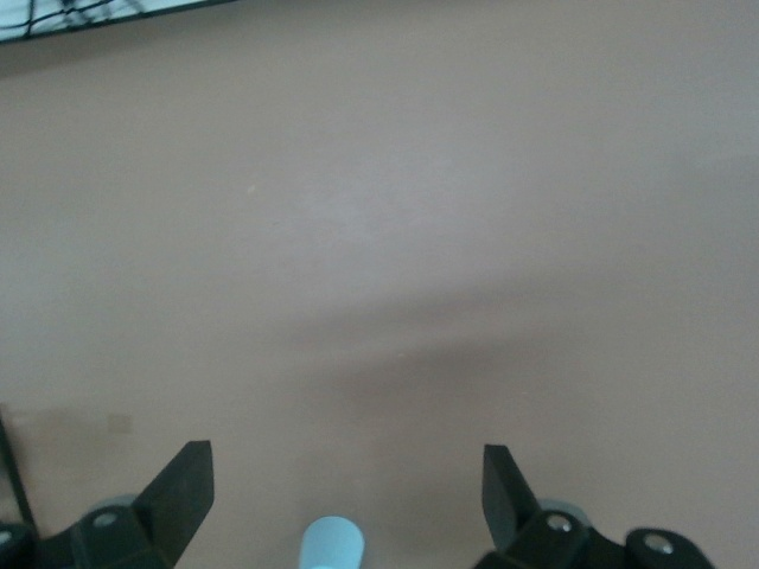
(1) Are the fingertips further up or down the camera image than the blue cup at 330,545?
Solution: up
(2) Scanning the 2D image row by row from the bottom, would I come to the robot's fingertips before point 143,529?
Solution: no
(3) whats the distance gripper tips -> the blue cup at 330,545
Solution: ~16.7 in
